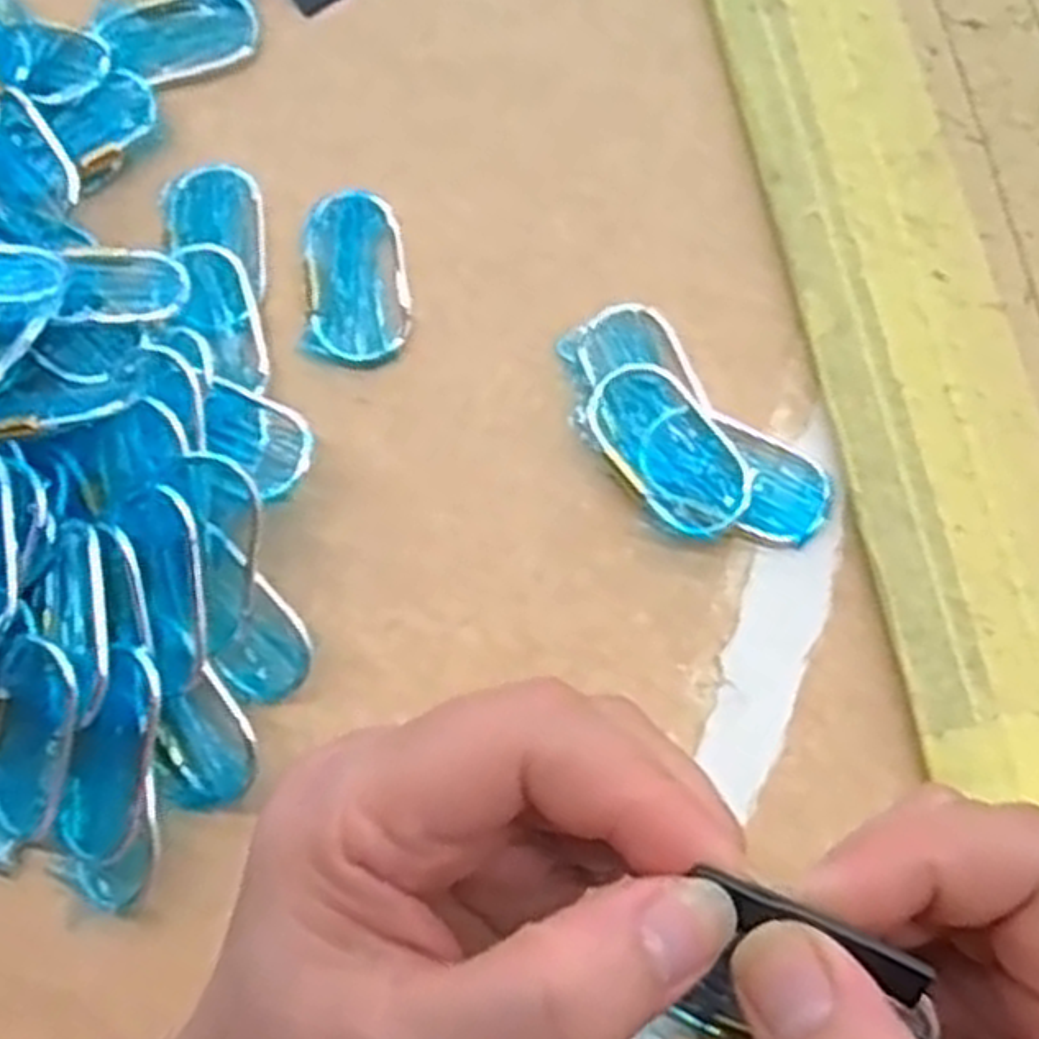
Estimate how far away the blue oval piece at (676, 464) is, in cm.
35.7
